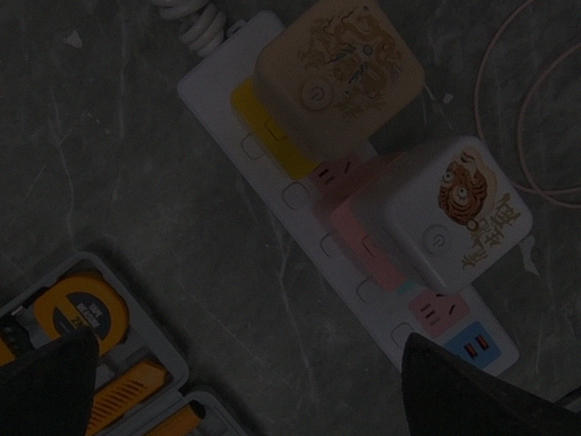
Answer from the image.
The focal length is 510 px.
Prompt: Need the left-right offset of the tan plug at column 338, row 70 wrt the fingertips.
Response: 1.3 inches right.

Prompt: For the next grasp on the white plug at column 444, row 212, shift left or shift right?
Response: Right.

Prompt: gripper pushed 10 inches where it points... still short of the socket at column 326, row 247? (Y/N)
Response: N.

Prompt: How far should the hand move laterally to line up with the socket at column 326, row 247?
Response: 1.7 inches right.

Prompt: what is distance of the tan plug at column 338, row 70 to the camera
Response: 8.3 inches.

